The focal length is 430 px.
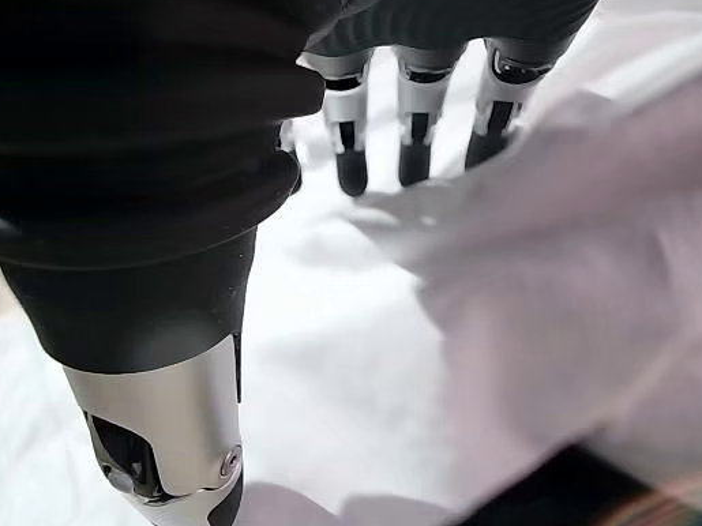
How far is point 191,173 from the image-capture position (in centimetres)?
5.0

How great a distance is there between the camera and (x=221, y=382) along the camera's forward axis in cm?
7.2

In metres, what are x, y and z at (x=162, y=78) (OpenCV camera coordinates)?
(-0.018, -0.018, 0.042)

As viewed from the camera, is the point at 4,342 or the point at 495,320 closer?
the point at 495,320

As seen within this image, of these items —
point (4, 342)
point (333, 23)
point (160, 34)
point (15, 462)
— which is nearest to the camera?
point (160, 34)

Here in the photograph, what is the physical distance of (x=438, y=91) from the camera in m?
0.14

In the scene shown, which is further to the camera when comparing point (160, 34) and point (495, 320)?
point (495, 320)

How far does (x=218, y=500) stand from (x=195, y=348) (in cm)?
4.2

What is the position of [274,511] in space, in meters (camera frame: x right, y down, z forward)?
(-0.022, 0.073, 0.121)

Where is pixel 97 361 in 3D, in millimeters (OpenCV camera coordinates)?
(-36, 14, 61)

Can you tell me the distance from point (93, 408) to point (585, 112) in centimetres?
16.1

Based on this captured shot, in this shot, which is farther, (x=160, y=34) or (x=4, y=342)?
(x=4, y=342)

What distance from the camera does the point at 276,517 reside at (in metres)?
0.12

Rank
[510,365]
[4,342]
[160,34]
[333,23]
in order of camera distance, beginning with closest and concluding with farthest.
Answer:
[160,34]
[333,23]
[510,365]
[4,342]

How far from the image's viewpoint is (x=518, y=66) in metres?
0.12

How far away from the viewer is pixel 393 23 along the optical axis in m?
0.09

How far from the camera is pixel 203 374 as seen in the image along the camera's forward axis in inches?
2.65

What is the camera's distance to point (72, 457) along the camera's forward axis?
167mm

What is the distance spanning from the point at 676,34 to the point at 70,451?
291mm

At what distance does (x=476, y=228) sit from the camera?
5.75 inches

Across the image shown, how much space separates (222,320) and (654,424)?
4.36 inches
